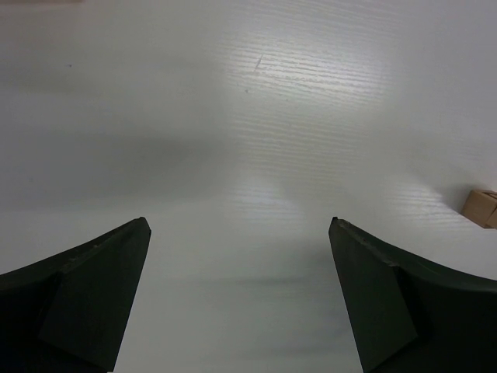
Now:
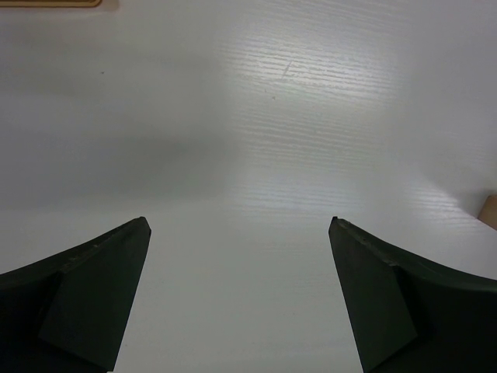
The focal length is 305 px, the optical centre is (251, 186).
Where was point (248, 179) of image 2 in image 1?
[241, 179]
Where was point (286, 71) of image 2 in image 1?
[282, 71]
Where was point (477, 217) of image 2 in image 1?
[460, 212]
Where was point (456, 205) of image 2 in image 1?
[438, 200]
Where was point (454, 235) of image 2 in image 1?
[439, 229]
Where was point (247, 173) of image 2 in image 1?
[241, 173]
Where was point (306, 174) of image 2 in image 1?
[299, 173]
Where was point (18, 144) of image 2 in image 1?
out of view
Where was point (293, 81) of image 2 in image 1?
[288, 81]
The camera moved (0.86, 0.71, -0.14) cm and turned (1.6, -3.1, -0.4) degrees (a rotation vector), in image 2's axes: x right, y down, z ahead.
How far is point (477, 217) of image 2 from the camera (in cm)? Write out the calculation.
In image 1: (460, 212)
Lens distortion: small
Corrected for the turn = (460, 212) rotated by (-1.6, 3.1, 0.4) degrees = (486, 223)
Shift in x = 486 - 477 = 9 px, too small to triangulate
Depth ~ 32.6 cm
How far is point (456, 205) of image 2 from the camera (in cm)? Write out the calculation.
In image 1: (438, 200)
Lens distortion: small
Corrected for the turn = (438, 200) rotated by (-1.6, 3.1, 0.4) degrees = (462, 211)
Shift in x = 462 - 456 = 6 px, too small to triangulate
Depth ~ 31.2 cm
